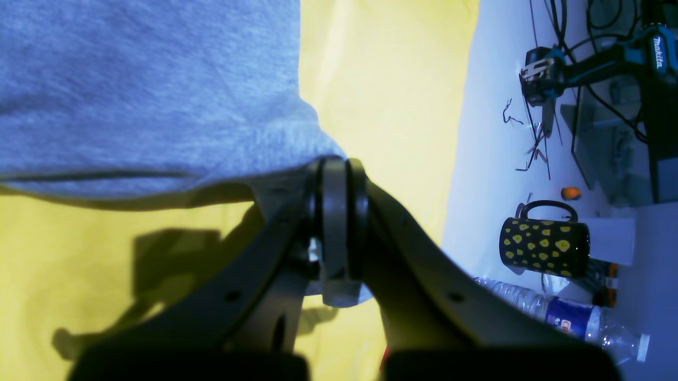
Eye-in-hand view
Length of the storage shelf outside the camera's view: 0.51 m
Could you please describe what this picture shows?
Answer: A black gripper is positioned at a piece of blue fabric over a yellow surface, while a patterned mug, a clear plastic bottle and some dark cables are visible to the right.
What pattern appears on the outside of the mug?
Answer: The mug is dark with a pattern of small yellowish spots.
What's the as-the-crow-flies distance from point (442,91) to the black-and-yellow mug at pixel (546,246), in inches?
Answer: around 11.0 in
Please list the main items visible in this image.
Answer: Blue cloth, yellow surface, black gripper, mug, plastic bottle, cables
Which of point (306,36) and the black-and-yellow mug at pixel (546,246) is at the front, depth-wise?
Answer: point (306,36)
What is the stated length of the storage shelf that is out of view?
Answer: 0.51 m
